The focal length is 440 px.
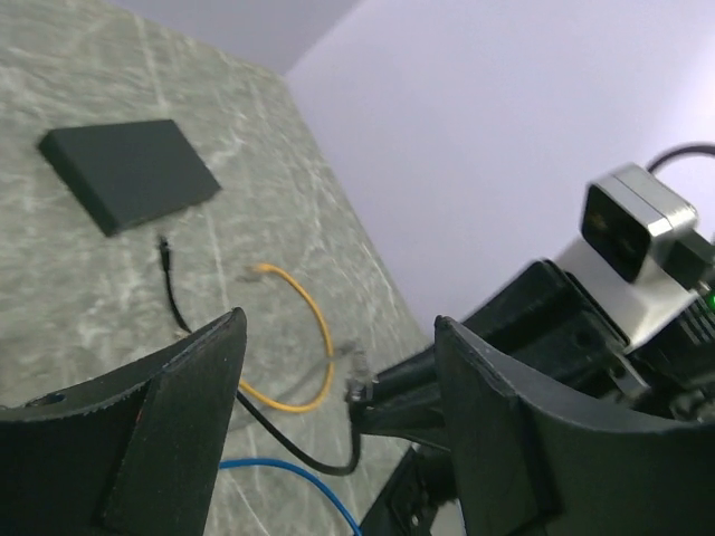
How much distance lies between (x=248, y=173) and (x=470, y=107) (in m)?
0.403

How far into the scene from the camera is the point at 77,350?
328 mm

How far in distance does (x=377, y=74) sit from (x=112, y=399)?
2.785 ft

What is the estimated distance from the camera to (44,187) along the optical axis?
1.207 feet

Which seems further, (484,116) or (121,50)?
(484,116)

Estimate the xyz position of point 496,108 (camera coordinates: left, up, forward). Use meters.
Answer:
(-0.239, 0.275, 0.739)

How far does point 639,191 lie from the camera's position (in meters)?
0.190

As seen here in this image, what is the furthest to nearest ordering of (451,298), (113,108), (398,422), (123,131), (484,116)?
1. (451,298)
2. (484,116)
3. (113,108)
4. (123,131)
5. (398,422)

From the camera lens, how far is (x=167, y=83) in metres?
0.573

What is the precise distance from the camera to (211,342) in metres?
0.116

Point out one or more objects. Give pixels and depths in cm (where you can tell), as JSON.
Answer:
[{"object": "orange cable", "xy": [326, 336]}, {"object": "dark box", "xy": [129, 173], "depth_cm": 41.5}, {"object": "black cable", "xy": [276, 432]}, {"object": "plug", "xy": [358, 388], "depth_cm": 20.9}]

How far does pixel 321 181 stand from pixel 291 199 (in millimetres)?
134

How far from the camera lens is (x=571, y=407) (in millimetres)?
74

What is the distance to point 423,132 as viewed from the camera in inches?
31.46

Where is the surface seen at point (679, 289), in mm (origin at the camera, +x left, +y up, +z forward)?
(-149, -9, 199)

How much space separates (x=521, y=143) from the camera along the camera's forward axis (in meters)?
0.731

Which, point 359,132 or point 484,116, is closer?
point 484,116

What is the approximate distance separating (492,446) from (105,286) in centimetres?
37.3
